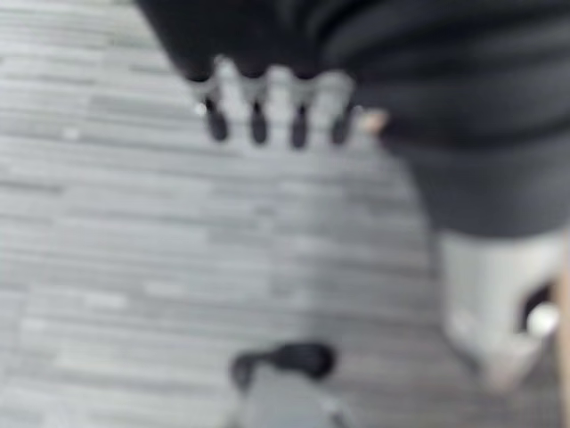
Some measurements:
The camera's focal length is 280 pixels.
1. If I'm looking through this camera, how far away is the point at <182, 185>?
549 mm
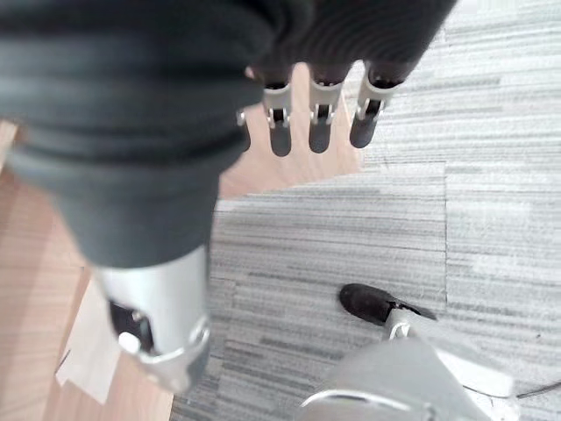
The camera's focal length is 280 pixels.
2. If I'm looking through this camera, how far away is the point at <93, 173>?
51 mm
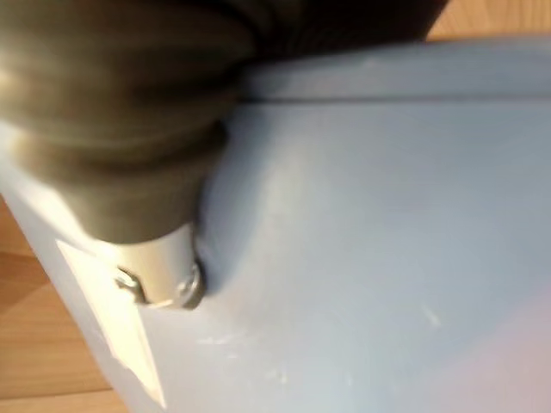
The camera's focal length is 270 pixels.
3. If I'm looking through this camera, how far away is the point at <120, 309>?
181 mm
